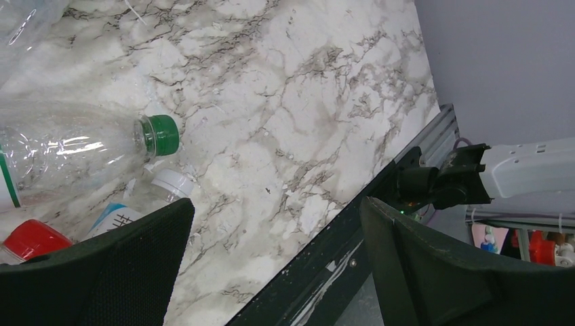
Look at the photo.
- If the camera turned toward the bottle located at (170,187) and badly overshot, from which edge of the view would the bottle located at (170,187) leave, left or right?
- right
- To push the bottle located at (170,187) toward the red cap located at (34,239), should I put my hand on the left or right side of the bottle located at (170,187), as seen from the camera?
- right
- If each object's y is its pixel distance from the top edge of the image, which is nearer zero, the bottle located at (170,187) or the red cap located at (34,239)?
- the bottle
